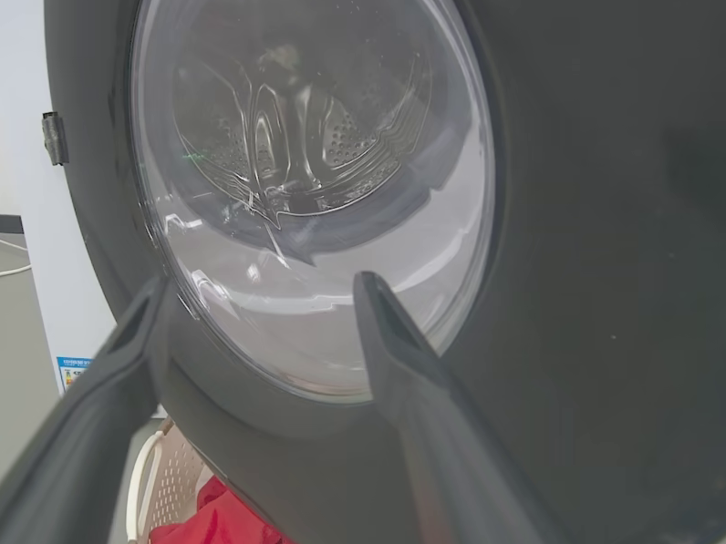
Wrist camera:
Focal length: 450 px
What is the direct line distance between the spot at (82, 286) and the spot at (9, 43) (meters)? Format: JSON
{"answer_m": 0.263}
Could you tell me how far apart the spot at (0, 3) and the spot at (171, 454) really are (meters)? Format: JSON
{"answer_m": 0.478}
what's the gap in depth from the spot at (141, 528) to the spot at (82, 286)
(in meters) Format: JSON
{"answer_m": 0.089}
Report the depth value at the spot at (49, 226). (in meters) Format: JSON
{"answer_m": 0.429}
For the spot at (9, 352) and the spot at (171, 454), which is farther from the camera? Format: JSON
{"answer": "spot at (9, 352)"}
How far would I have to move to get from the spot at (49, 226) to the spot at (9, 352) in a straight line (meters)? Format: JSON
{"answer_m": 0.426}
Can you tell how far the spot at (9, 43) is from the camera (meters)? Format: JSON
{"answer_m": 0.333}
